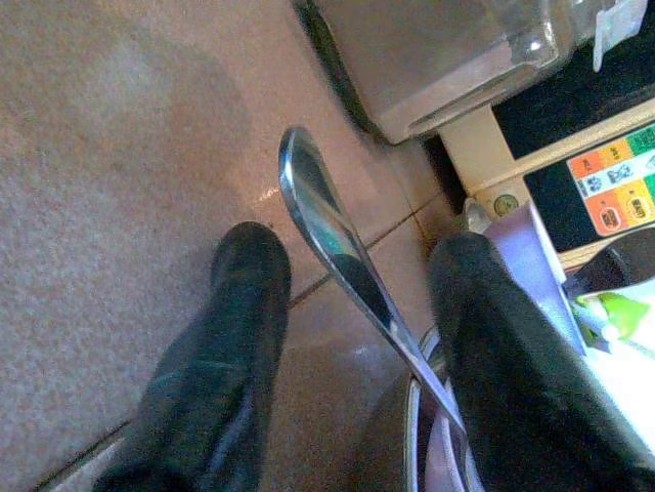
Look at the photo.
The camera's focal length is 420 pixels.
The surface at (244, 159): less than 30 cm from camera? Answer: Yes.
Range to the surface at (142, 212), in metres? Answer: About 0.100 m.
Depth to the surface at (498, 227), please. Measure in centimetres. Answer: The surface at (498, 227) sits about 25.3 cm away.
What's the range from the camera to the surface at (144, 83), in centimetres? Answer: Close to 11.6 cm.
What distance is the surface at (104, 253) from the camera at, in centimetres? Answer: I'd estimate 8.9 cm.
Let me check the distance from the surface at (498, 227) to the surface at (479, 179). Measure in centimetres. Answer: Somewhere around 10.0 cm.
